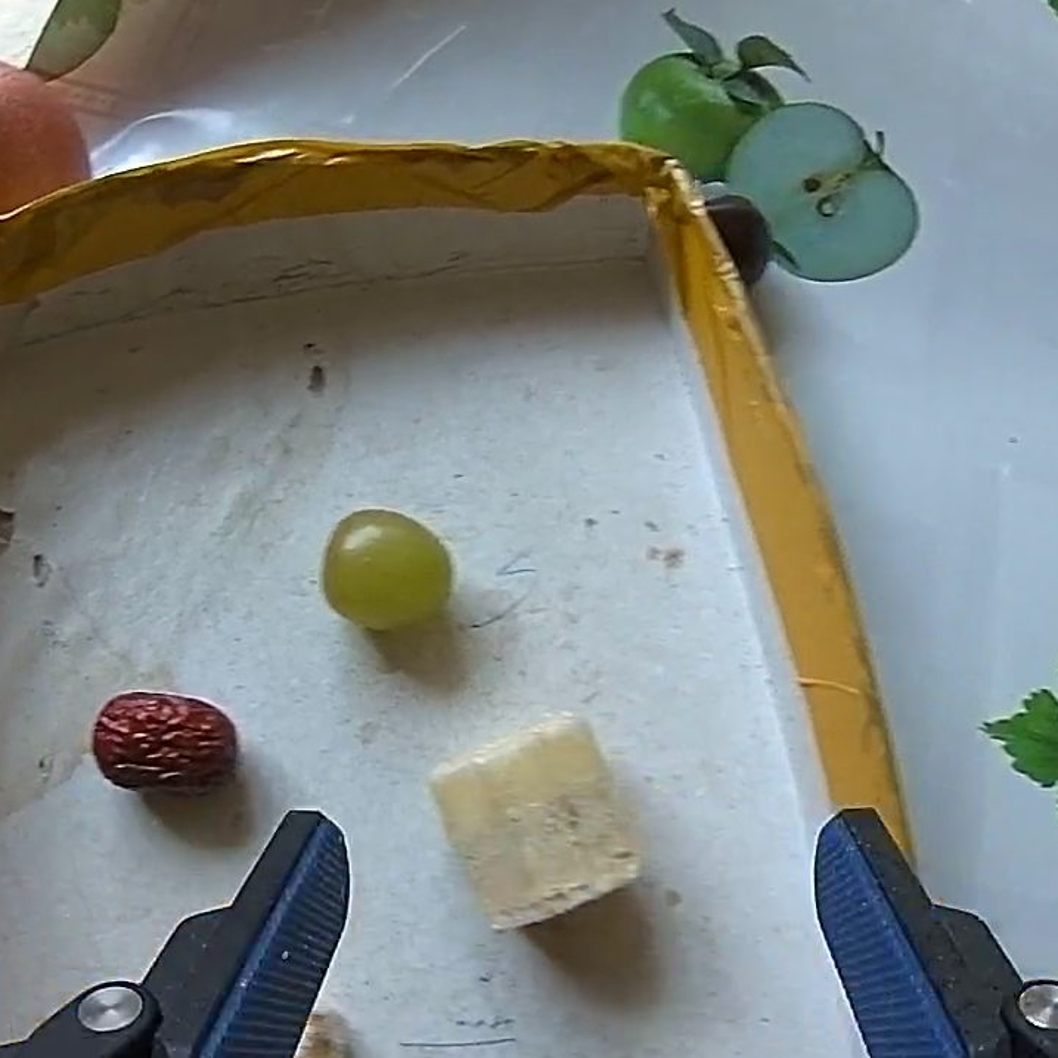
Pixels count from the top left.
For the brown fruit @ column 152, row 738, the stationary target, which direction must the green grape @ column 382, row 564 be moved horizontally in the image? left
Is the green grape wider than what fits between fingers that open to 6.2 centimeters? nope
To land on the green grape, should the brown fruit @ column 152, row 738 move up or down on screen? up
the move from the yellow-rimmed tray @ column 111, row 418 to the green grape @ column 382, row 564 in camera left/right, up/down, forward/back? right by 7.3 centimeters; down by 3.6 centimeters; back by 1.9 centimeters
